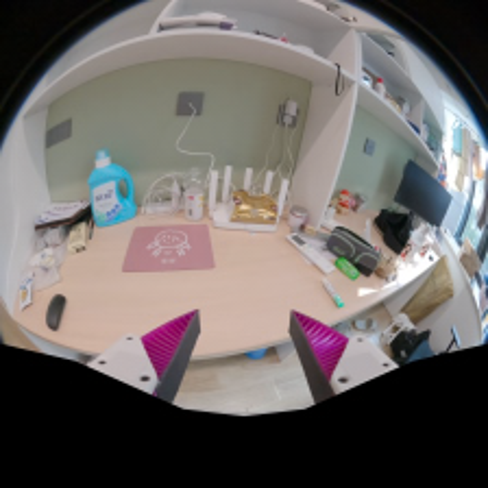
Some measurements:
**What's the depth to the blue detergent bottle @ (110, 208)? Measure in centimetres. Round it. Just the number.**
53

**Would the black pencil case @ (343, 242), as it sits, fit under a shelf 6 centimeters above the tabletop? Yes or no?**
no

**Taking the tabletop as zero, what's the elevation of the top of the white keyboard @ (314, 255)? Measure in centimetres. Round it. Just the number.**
2

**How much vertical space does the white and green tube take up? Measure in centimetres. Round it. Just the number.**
2

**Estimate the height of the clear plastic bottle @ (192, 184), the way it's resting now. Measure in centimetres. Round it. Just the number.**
18

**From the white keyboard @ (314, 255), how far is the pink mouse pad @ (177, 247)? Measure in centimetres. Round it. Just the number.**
42

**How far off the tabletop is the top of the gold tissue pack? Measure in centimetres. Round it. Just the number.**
11

